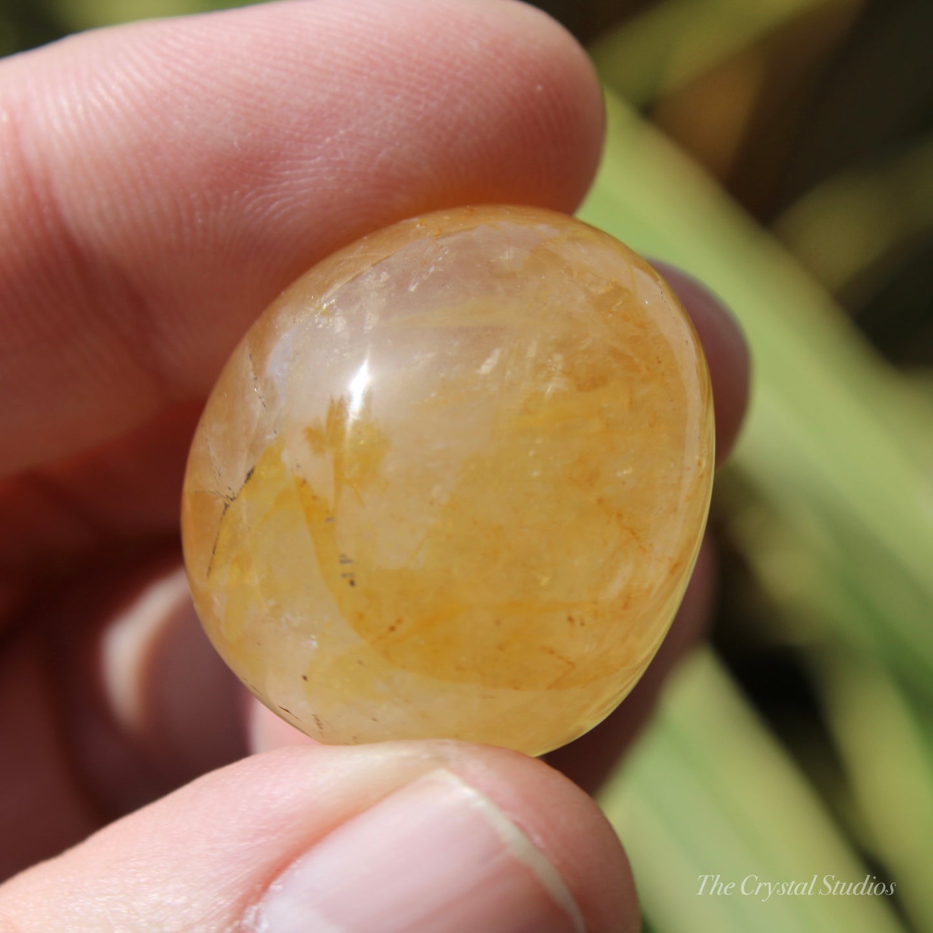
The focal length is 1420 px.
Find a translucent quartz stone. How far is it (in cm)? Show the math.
Pixel: (454, 483)
Edges: (279, 711), (630, 252)
Span in pixels = √((630 − 279)² + (711 − 252)²) = 578 px
True span ≈ 2.8 cm
Distance from the camera = focal length × true span ÷ span in pixels = 1420 × 2.8 ÷ 578 = 6.9 cm
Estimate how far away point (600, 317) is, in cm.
6.9
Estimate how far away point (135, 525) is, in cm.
10.0
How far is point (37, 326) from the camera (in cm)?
8.4
